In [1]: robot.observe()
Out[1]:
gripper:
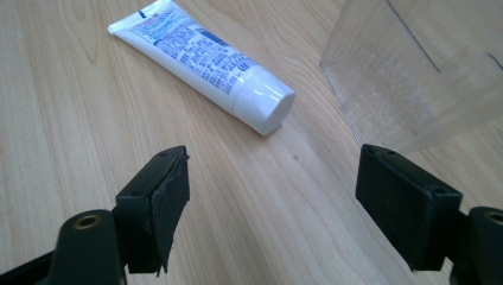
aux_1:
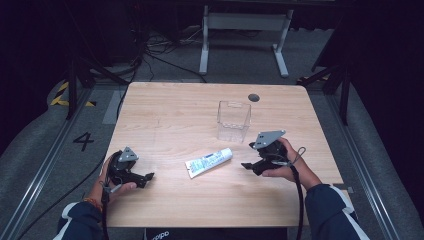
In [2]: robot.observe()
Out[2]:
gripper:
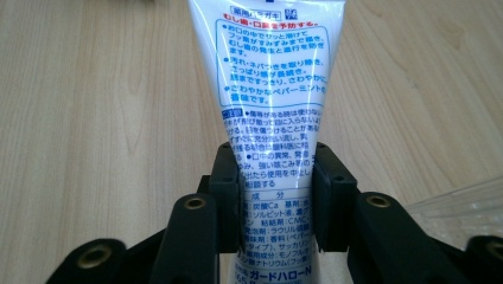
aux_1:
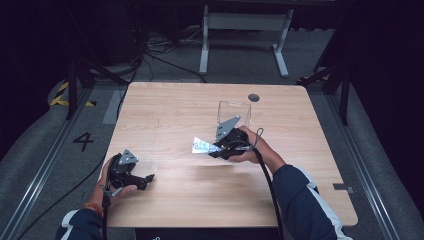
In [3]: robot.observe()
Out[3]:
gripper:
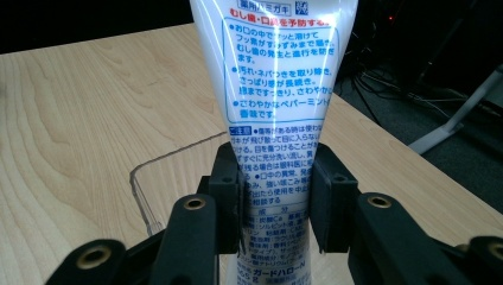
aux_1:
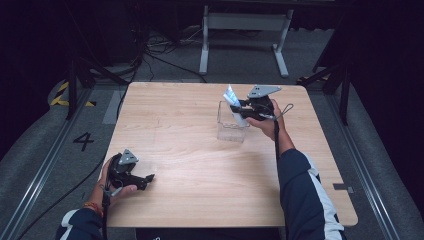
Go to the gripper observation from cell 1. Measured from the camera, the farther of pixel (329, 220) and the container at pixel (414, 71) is pixel (329, 220).
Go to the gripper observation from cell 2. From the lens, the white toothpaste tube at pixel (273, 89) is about 8.0 cm away.
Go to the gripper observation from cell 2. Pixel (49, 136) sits 17.8 cm from the camera.
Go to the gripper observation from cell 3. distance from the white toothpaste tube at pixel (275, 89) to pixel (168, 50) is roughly 39.4 cm
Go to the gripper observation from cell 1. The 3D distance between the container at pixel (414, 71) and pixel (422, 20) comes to 3.7 cm.
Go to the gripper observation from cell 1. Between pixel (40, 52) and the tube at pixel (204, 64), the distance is 13.5 cm.
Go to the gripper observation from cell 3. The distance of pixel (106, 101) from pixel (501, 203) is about 147.6 cm.
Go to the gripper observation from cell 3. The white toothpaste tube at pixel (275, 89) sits 7.6 cm from the camera.
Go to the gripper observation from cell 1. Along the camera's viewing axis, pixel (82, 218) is 6.4 cm out.
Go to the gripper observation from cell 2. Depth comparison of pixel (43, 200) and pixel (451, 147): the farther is pixel (451, 147).
